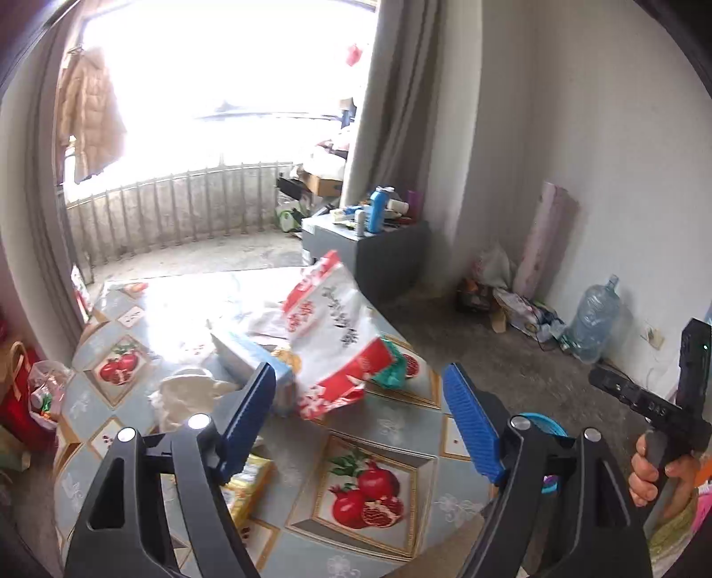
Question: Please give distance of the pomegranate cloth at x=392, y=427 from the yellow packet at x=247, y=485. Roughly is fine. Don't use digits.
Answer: Nineteen centimetres

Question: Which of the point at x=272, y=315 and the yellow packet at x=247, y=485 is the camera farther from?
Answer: The point at x=272, y=315

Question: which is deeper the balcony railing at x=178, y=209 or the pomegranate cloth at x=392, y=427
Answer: The balcony railing

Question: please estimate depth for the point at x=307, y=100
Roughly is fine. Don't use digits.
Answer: One hundred eighty-seven centimetres

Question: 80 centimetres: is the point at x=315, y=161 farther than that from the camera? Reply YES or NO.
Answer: YES

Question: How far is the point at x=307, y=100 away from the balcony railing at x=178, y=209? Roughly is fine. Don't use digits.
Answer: One hundred forty-two centimetres

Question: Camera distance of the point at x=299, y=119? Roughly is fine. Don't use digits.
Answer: One hundred eighty-eight centimetres

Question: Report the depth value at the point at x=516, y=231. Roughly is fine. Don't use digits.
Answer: One hundred fifty-five centimetres

